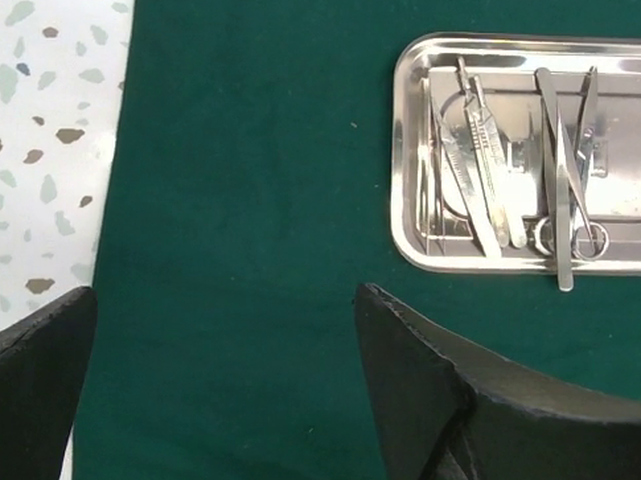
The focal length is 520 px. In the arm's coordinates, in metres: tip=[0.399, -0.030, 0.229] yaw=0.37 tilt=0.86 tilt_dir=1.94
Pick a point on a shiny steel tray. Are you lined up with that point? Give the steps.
Shiny steel tray: at (629, 181)
Where the gripper would land if lowered straight down: (237, 247)
Offset right in the picture ≈ 0.281 m
Offset up in the picture ≈ 0.047 m
Picture right, in the arm's axes = (cos(yaw), sin(yaw)) = (cos(0.37), sin(0.37)) = (0.932, 0.362)
Picture up, in the arm's axes = (-sin(yaw), cos(yaw)) = (-0.362, 0.932)
Move = offset right × picture right + offset up × picture up = 0.281 × (0.932, 0.362) + 0.047 × (-0.362, 0.932) = (0.245, 0.146) m
New position = tip + move = (0.399, -0.030) + (0.245, 0.146) = (0.644, 0.116) m
Length of the move = √(0.245² + 0.146²) = 0.285 m
Lined up (within 0.02 m)? 0.285 ≥ 0.02, so no
